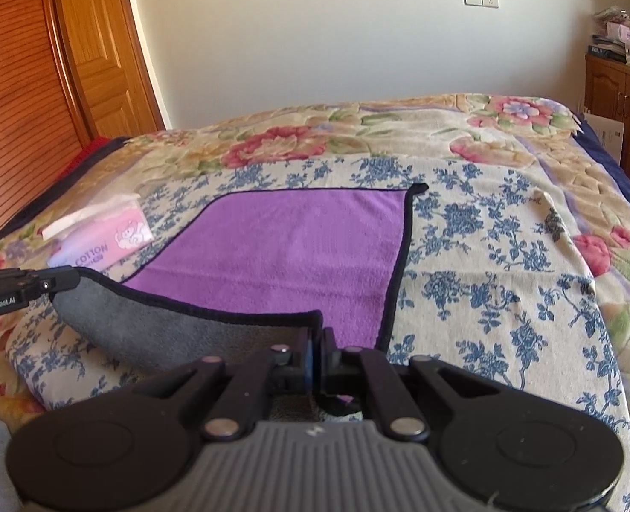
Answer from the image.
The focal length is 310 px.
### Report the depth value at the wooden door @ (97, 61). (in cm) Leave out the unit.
117.4

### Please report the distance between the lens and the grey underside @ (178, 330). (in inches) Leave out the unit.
6.5

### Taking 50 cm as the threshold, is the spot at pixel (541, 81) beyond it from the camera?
Yep

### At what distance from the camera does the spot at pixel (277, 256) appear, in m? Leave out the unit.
0.308

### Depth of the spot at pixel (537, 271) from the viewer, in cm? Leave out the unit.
22.5

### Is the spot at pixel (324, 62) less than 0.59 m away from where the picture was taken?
Nope

